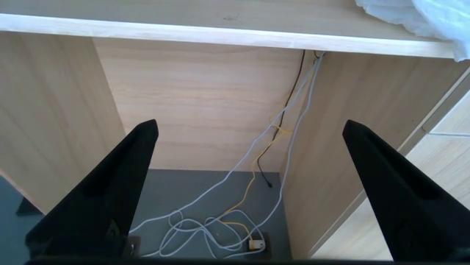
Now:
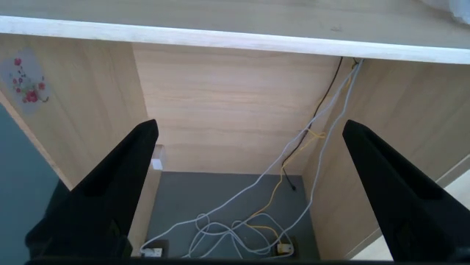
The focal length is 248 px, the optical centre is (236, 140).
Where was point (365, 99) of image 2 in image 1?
[325, 94]
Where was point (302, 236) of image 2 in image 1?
[275, 232]
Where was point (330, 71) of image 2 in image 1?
[294, 65]
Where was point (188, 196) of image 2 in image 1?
[163, 192]
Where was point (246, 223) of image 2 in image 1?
[219, 219]
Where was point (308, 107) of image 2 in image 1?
[276, 103]
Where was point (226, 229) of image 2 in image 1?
[199, 225]
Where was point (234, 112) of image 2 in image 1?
[203, 109]
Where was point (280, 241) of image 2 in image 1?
[251, 237]
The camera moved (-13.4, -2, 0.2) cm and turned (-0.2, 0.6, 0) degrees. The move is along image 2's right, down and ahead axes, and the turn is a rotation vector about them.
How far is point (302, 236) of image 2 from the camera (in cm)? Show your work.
In image 1: (275, 232)
Lens distortion: small
With the camera's turn undone = (275, 232) rotated by (0.2, -0.6, 0) degrees = (272, 231)
Disparity in x = 272 − 302 = -30 px
Pixels from centre = 272 − 236 = 36 px
Depth = (focal length × move right − pixels from centre × move ahead) / disparity = (248 × (-13.4) − 36 × 0.2) / (-30) = (-3323.2 − 7.2) / (-30) = -3330.4 / (-30) = 111.0 cm
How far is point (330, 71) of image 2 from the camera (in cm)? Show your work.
In image 1: (294, 65)
Lens distortion: small
With the camera's turn undone = (294, 65) rotated by (0.2, -0.6, 0) degrees = (291, 64)
Disparity in x = 291 − 330 = -39 px
Pixels from centre = 291 − 236 = 55 px
Depth = (focal length × move right − pixels from centre × move ahead) / disparity = (248 × (-13.4) − 55 × 0.2) / (-39) = (-3323.2 − 11) / (-39) = -3334.2 / (-39) = 85.5 cm
